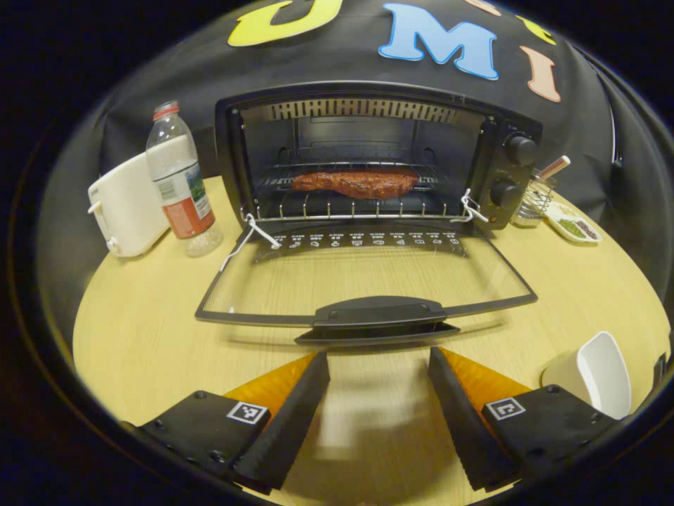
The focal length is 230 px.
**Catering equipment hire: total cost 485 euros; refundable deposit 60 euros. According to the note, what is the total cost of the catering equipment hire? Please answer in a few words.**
485 euros

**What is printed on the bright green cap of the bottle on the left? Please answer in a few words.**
The cap is red, not green.

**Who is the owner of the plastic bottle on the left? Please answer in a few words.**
The photo cannot show that.

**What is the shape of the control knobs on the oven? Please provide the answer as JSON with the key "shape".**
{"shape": "round"}

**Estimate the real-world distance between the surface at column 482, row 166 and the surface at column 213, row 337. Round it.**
34 cm

